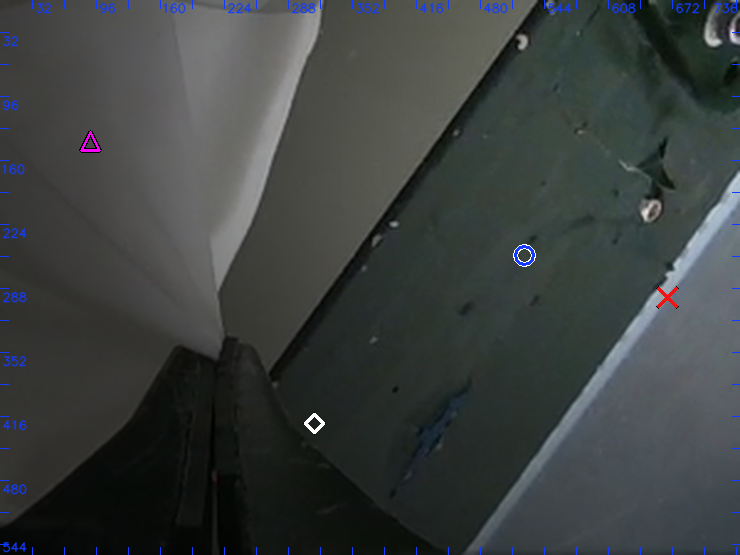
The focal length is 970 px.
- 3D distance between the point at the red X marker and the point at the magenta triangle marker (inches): 8
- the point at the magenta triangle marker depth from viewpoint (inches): 6
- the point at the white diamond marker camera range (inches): 9
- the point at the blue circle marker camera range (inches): 10
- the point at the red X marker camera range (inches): 12
